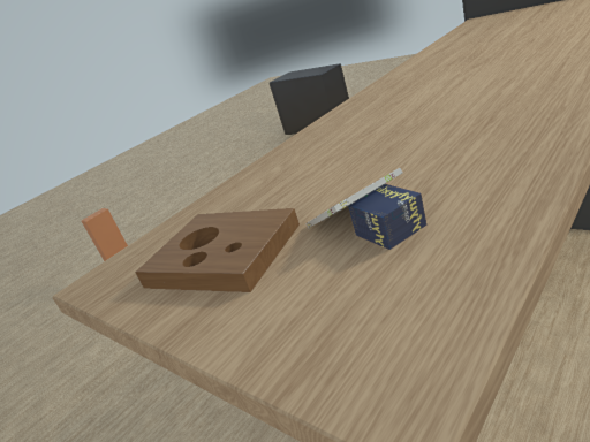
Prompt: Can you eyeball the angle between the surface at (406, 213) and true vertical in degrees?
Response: 0

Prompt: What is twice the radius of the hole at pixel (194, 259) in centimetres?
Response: 3.0

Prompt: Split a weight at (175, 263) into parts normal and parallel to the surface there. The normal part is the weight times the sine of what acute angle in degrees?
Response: 90

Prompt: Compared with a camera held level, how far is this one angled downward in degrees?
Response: 26

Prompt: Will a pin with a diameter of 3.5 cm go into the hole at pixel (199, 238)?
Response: Yep.

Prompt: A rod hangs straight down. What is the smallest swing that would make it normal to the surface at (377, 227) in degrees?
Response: 90

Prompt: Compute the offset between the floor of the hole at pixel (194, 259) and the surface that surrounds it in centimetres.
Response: 1.3

